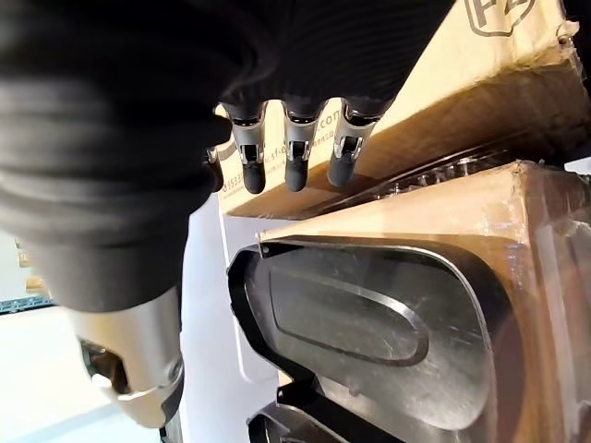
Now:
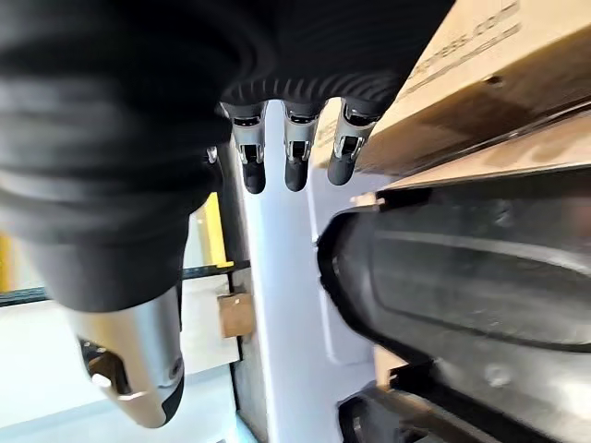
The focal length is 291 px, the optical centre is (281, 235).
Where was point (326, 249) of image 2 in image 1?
[236, 277]
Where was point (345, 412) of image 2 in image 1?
[252, 424]
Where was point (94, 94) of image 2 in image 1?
on the gripper
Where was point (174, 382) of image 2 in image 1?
on the gripper
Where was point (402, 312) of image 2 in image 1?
[292, 334]
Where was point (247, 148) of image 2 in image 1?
on the gripper
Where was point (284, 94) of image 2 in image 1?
on the gripper
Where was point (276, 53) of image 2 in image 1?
on the gripper
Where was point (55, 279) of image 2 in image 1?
on the gripper
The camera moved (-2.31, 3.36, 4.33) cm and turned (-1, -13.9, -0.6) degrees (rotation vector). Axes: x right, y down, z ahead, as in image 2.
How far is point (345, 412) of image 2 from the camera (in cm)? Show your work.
Same point in image 1: (252, 424)
Lens distortion: small
Corrected for the turn = (252, 424) rotated by (1, 13.9, 0.6) degrees = (321, 418)
Parallax in x = 321 − 345 = -24 px
Pixels from centre = 321 − 281 = 40 px
Depth = (focal length × move right − pixels from centre × move ahead) ÷ parallax = (291 × (-2.31) − 40 × 4.33) ÷ (-24) = (-672.21 − 173.2) ÷ (-24) = -845.41 ÷ (-24) = 35.2 cm
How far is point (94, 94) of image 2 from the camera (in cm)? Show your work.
Same point in image 1: it moves with the camera, so can't triangulate
Estimated depth ≈ 4.1 cm
